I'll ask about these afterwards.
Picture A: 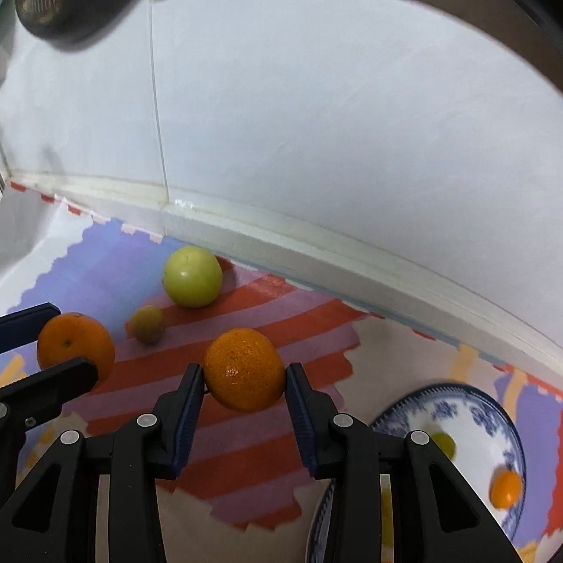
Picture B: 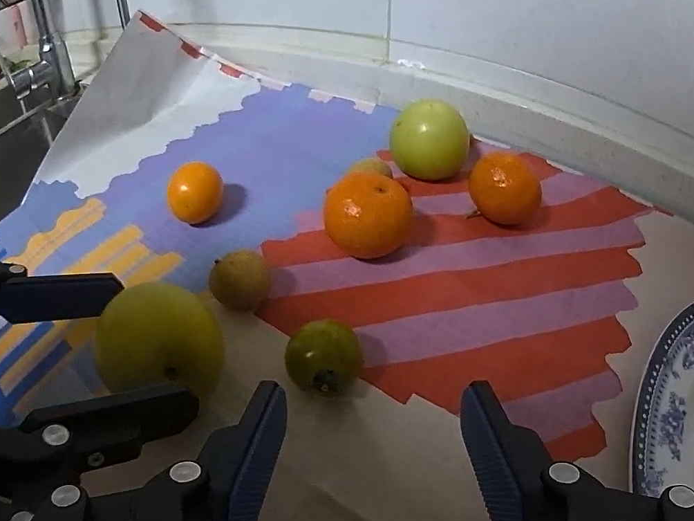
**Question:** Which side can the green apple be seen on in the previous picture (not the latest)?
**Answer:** left

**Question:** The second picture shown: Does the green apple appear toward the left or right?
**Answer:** left

